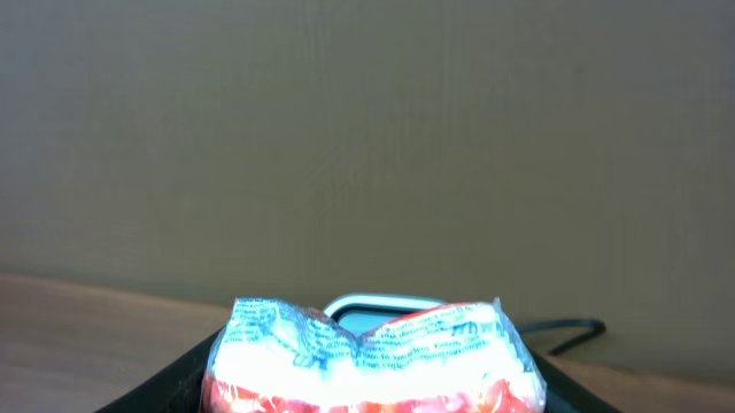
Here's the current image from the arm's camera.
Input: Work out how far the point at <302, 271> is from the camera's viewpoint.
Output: About 35.6 cm
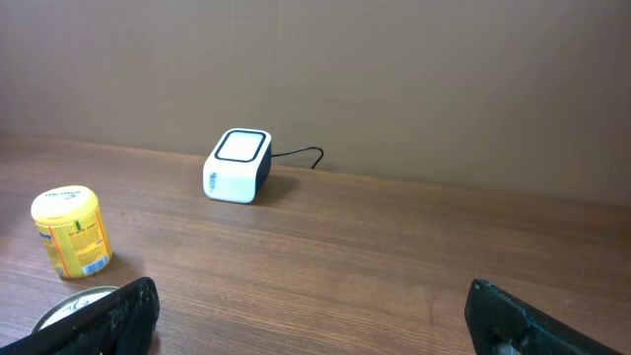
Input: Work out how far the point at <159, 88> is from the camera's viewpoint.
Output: About 67.0 cm
